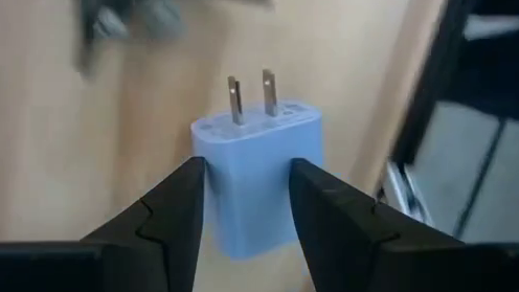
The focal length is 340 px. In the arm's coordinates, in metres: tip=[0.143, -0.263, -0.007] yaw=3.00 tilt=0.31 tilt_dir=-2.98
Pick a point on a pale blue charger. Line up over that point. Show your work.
Pale blue charger: at (257, 173)
Going straight down, the gripper lands at: (247, 172)
Gap right in the picture ≈ -0.003 m
Gap up in the picture ≈ 0.006 m
Picture right, in the arm's axes = (cos(yaw), sin(yaw)) = (cos(3.00), sin(3.00)) = (-0.990, 0.141)
Picture up, in the arm's axes = (-sin(yaw), cos(yaw)) = (-0.141, -0.990)
Move = gap right · picture right + gap up · picture up = -0.003 · (-0.990, 0.141) + 0.006 · (-0.141, -0.990) = (0.002, -0.006) m
Goal = tip + move = (0.143, -0.263) + (0.002, -0.006) = (0.145, -0.269) m
Distance to move = √(0.002² + (-0.006)²) = 0.006 m
Lined up to begin with (within 0.02 m)? 0.006 < 0.02, so yes
